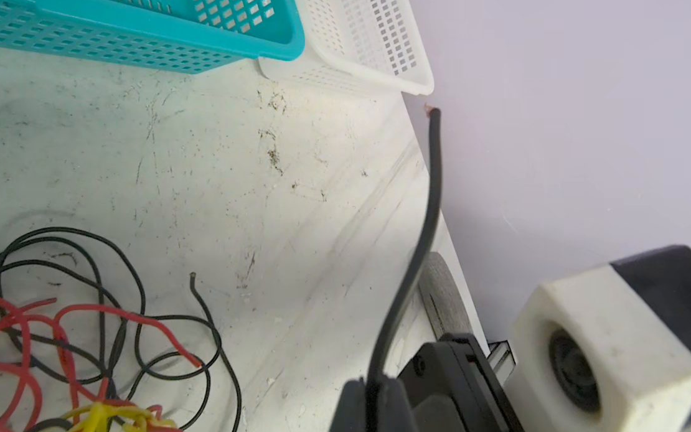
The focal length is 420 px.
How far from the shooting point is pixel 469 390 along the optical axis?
6.18 inches

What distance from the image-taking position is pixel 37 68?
0.294 metres

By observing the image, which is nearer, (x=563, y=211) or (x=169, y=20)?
(x=169, y=20)

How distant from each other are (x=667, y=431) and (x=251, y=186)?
364 millimetres

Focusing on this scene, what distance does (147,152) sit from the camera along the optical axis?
33.9cm

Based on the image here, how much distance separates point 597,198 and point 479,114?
23.0 cm

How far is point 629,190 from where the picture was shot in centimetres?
60.5

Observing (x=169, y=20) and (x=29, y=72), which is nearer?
(x=169, y=20)

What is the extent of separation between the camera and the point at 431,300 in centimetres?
56.9

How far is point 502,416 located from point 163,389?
236mm

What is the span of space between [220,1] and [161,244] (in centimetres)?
21.3

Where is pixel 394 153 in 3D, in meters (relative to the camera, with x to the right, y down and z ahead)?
(0.078, -0.092, 0.638)

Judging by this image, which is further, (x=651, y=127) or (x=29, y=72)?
(x=651, y=127)

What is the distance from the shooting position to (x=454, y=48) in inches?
28.58

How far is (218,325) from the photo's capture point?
34.7cm

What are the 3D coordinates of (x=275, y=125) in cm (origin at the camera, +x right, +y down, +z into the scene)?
(-7.5, -9.4, 45.8)

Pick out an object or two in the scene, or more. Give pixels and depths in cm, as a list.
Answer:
- teal basket (111, 49): 30.2 cm

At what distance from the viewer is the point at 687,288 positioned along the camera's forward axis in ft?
0.304
